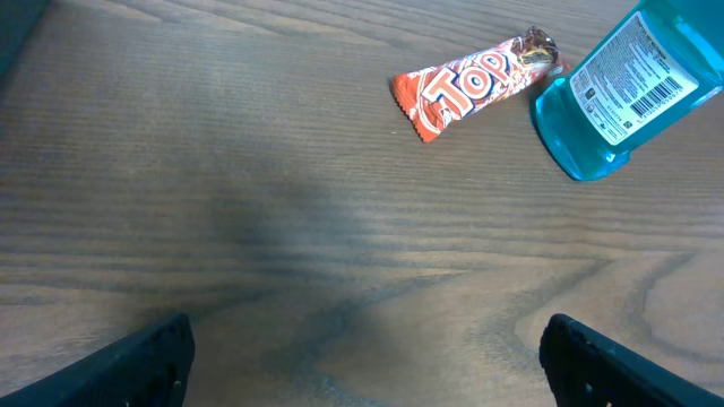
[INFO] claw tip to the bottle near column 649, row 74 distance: 225 millimetres
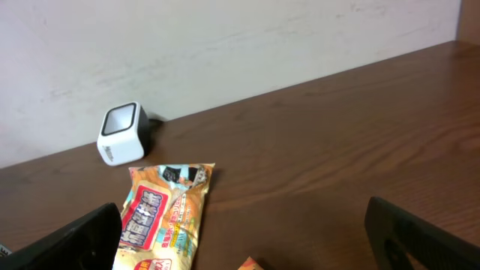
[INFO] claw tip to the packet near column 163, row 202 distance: 244 millimetres
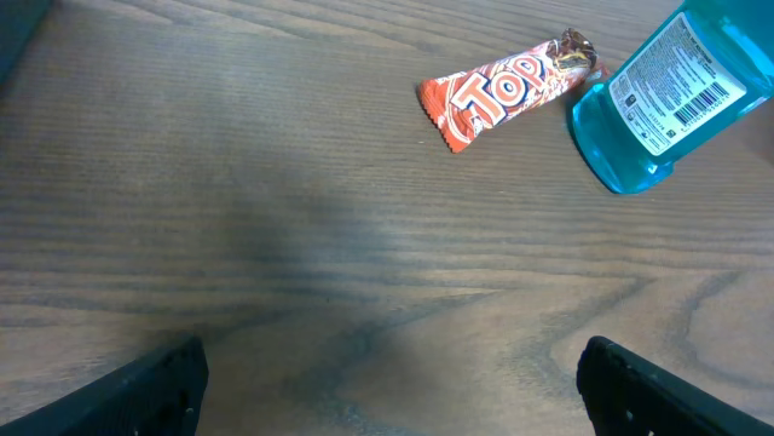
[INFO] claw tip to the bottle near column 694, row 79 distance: 225 millimetres
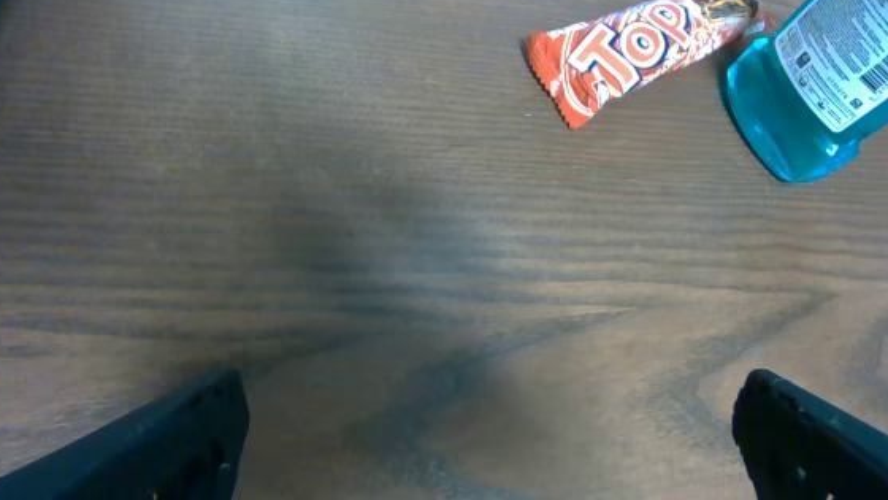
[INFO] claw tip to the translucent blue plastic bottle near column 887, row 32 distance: 225 millimetres
